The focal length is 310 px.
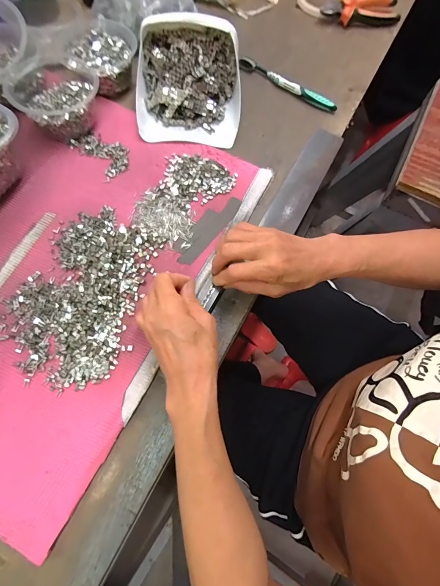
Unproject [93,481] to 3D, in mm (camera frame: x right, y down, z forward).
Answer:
(-134, 200, 324)

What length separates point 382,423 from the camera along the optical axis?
29.2cm

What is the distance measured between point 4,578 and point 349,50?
87.8cm

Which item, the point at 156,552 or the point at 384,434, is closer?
the point at 384,434

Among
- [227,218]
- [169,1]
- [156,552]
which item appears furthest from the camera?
[156,552]

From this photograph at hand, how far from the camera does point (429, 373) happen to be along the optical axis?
0.289 metres

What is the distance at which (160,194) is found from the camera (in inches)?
16.84

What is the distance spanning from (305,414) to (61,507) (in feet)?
1.316

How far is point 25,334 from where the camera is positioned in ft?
1.177

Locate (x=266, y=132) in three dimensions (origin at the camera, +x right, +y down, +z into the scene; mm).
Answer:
(75, -257, 490)

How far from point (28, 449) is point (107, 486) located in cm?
9.3

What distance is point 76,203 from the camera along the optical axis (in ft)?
1.385

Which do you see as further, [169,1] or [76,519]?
[169,1]

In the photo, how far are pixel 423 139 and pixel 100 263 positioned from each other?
57.7 centimetres

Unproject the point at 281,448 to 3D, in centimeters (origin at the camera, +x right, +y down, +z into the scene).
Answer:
(10.6, 26.8, 52.5)

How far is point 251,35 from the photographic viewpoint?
558 millimetres

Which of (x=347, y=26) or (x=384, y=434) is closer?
(x=384, y=434)

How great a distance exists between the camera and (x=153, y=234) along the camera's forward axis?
1.331ft

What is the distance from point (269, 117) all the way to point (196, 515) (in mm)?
545

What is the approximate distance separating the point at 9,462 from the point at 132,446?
125 mm

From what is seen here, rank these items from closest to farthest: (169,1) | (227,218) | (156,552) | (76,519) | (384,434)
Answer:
(384,434), (76,519), (227,218), (169,1), (156,552)

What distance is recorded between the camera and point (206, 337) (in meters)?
0.294

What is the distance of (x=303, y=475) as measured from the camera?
0.438 metres
